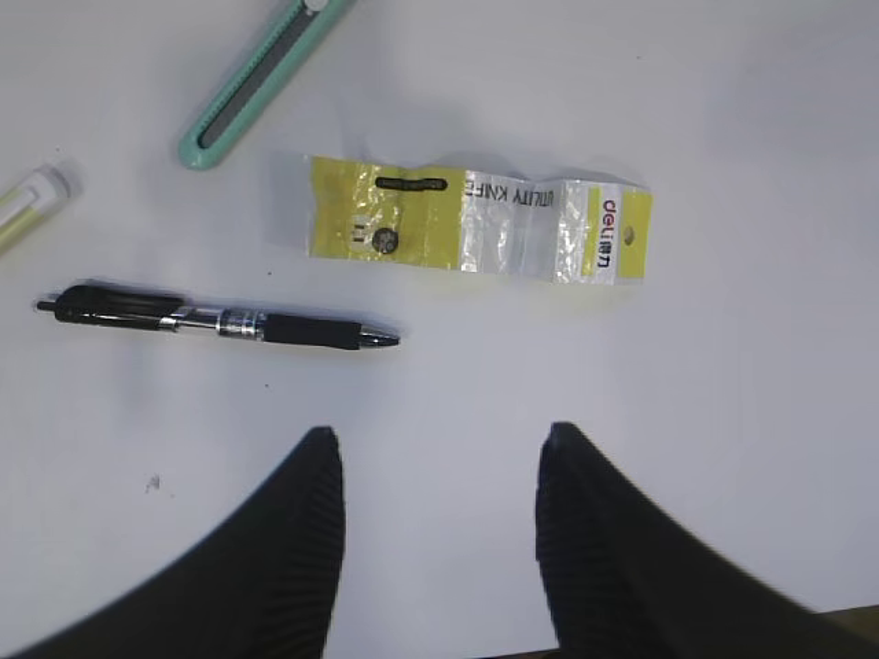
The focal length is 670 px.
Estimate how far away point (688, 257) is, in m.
0.27
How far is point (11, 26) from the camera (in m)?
0.27
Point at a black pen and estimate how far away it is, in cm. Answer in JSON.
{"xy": [102, 305], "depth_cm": 27.1}
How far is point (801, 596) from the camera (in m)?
0.28
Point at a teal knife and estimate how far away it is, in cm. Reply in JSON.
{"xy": [304, 26], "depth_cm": 25.8}
